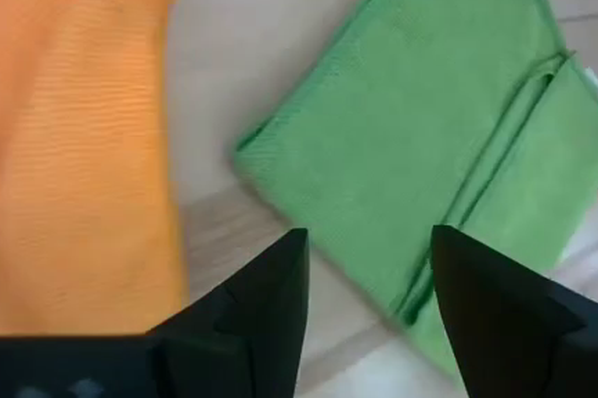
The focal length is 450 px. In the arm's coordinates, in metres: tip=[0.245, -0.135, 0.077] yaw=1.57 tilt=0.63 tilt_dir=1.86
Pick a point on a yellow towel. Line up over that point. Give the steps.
Yellow towel: at (28, 228)
Spot straight below the gripper: (233, 187)
Gap right in the image ≈ -0.069 m
Gap up in the image ≈ 0.000 m
Image right, in the arm's axes = (cos(yaw), sin(yaw)) = (cos(1.57), sin(1.57)) = (0.001, 1.000)
Image up, in the arm's axes = (-sin(yaw), cos(yaw)) = (-1.000, 0.001)
Move = gap right * image right + gap up * image up = -0.069 * (0.001, 1.000) + 0.000 * (-1.000, 0.001) = (0.000, -0.069) m
Target = tip + move = (0.245, -0.135) + (0.000, -0.069) = (0.245, -0.204) m
Length of the move = sqrt(0.000^2 + (-0.069)^2) = 0.069 m
Lined up already (within 0.02 m)? 0.069 >= 0.02, so no
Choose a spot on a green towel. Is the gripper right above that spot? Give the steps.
Green towel: at (443, 125)
Spot straight below the gripper: (233, 187)
Gap right in the image ≈ 0.116 m
Gap up in the image ≈ 0.019 m
Image right, in the arm's axes = (cos(yaw), sin(yaw)) = (cos(1.57), sin(1.57)) = (0.001, 1.000)
Image up, in the arm's axes = (-sin(yaw), cos(yaw)) = (-1.000, 0.001)
Move = gap right * image right + gap up * image up = 0.116 * (0.001, 1.000) + 0.019 * (-1.000, 0.001) = (-0.019, 0.116) m
Target = tip + move = (0.245, -0.135) + (-0.019, 0.116) = (0.226, -0.019) m
Length of the move = sqrt((-0.019)^2 + 0.116^2) = 0.118 m
Lined up (within 0.02 m)? 0.118 >= 0.02, so no
